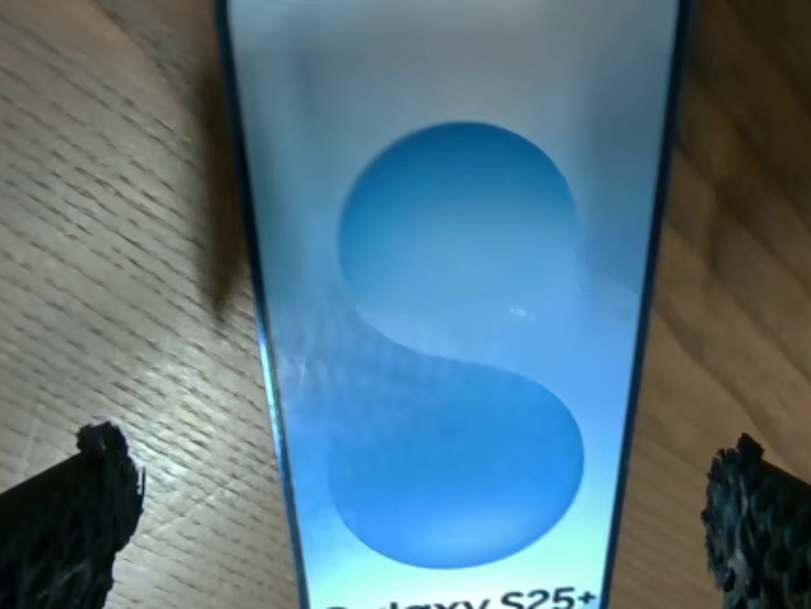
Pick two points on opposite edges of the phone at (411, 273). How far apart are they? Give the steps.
Actual size ~ 7.5 cm
Endpoints: (253, 273), (650, 273)
Size in pixels = 650 - 253 = 397 px
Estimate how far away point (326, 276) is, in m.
0.111
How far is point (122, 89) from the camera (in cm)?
10.2
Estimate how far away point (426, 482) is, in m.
0.132
